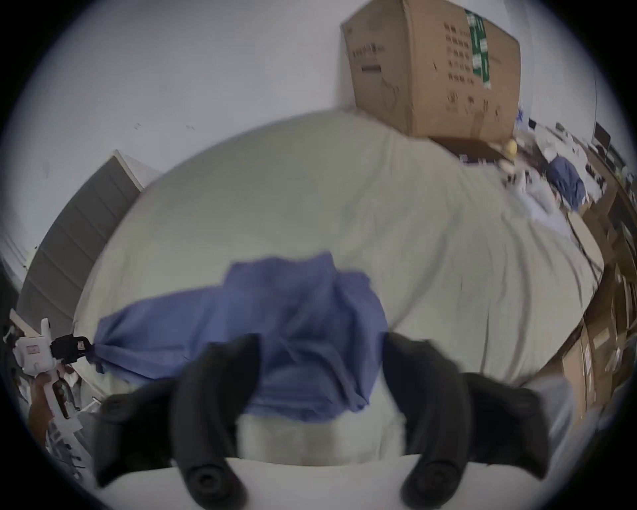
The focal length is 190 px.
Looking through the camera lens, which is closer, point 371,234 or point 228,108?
point 371,234

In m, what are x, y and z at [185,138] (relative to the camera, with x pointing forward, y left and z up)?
(0.786, 0.774, 0.685)

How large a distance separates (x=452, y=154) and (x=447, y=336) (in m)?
0.46

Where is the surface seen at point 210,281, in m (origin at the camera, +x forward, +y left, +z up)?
(0.262, 0.167, -0.041)

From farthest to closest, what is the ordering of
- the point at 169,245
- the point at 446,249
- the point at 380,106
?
the point at 380,106 → the point at 169,245 → the point at 446,249

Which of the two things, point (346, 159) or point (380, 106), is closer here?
point (346, 159)

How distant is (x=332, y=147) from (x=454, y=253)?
39.8cm

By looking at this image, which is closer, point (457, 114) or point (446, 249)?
point (446, 249)

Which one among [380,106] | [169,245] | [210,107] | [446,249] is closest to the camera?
[446,249]

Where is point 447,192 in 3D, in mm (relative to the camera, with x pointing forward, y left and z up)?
(284, -239, 116)

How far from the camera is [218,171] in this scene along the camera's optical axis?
53.2cm

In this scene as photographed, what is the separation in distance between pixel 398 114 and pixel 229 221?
1.931 ft

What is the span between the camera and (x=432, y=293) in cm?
19.4

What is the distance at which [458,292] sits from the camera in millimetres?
186

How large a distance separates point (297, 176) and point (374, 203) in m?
0.19

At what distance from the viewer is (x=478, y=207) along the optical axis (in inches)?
9.92

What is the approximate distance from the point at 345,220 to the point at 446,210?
173 millimetres

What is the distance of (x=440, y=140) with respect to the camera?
42.3 cm

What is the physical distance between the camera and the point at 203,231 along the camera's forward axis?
1.120ft

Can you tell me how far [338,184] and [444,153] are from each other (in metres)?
0.32

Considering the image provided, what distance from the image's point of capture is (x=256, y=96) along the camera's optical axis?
2.360ft

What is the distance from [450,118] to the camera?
382mm

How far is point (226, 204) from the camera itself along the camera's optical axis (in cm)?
38.3
